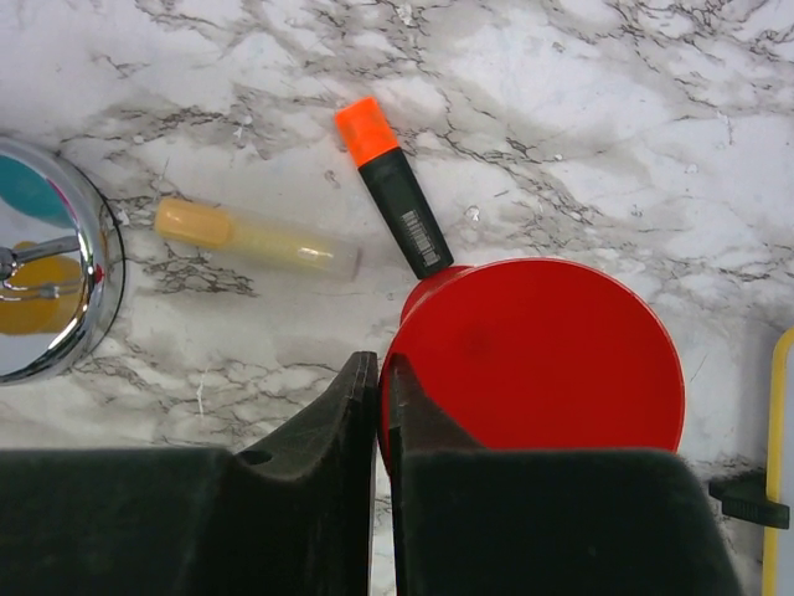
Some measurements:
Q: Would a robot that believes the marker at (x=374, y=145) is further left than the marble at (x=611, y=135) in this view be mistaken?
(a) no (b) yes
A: a
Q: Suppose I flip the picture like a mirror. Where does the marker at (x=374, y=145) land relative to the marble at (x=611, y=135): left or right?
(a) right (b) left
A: a
